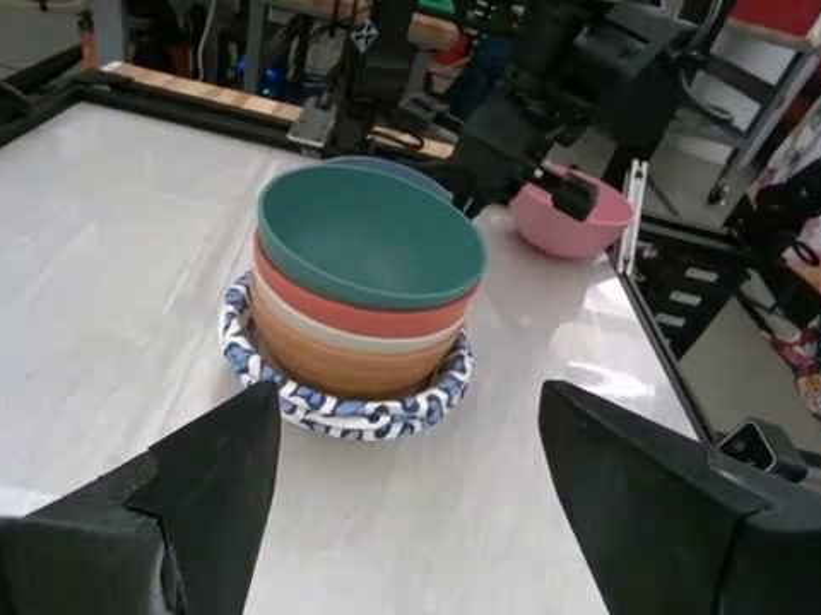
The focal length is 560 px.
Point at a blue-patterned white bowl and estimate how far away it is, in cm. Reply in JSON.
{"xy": [351, 419], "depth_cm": 33.8}
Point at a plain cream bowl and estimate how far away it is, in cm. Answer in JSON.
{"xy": [344, 340], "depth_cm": 32.3}
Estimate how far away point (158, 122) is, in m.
0.764
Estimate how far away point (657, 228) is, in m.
0.802
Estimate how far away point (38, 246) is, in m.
0.493
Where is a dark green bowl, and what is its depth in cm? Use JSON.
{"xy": [366, 240], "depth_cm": 40.3}
